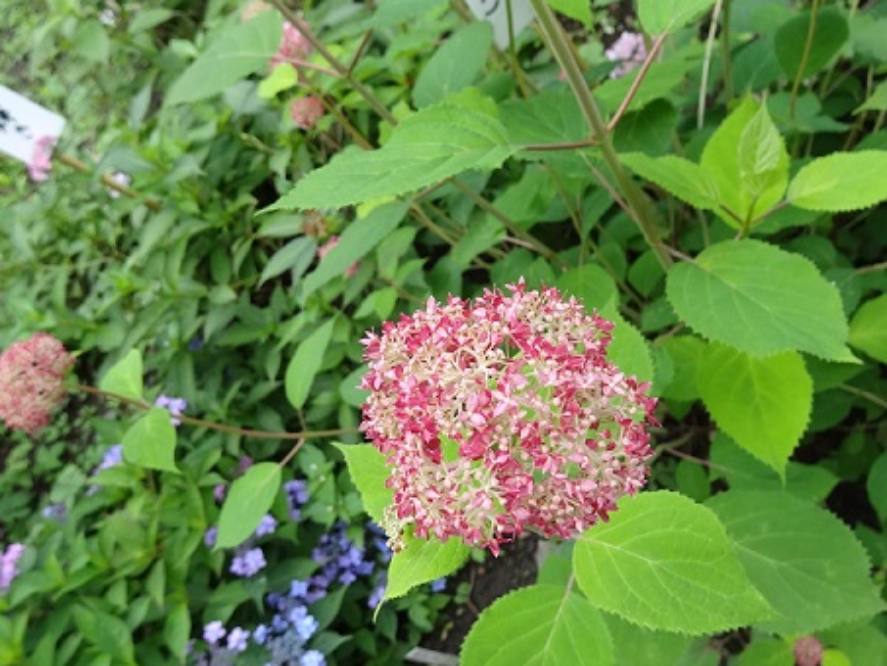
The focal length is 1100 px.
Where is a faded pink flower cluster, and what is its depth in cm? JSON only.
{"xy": [502, 418], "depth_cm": 41.7}
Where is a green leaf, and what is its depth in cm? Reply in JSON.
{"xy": [410, 157], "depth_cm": 43.5}
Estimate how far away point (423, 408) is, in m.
0.425
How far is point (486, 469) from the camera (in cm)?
41.1
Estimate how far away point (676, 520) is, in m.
0.422
